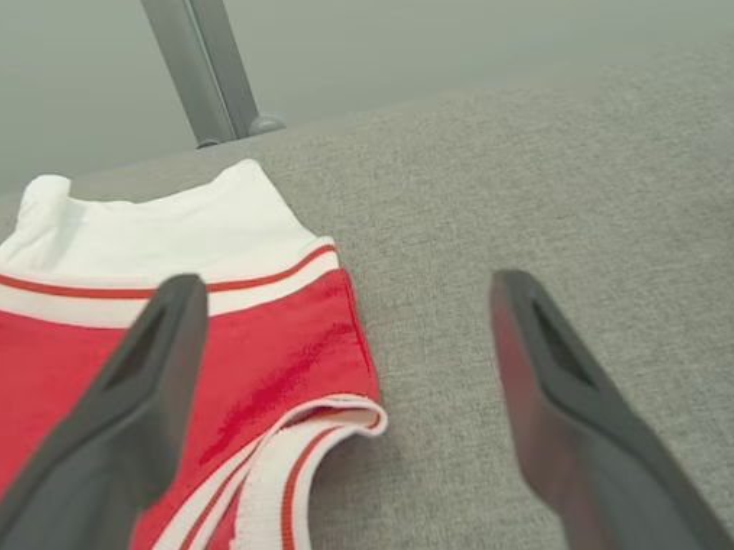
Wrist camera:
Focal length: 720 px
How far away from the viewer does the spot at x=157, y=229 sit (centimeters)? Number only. 30.8
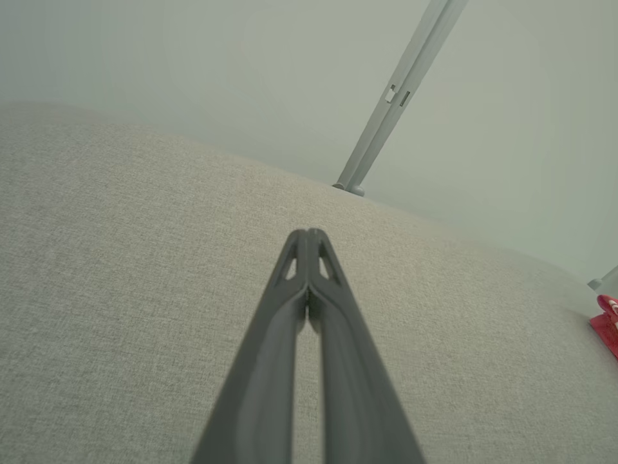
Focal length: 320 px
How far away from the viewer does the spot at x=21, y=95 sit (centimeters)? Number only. 63.6
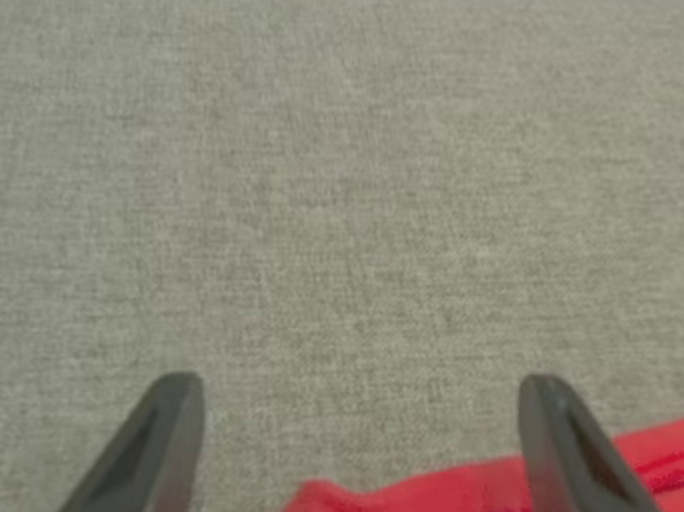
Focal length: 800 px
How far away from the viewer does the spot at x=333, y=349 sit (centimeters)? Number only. 14.2
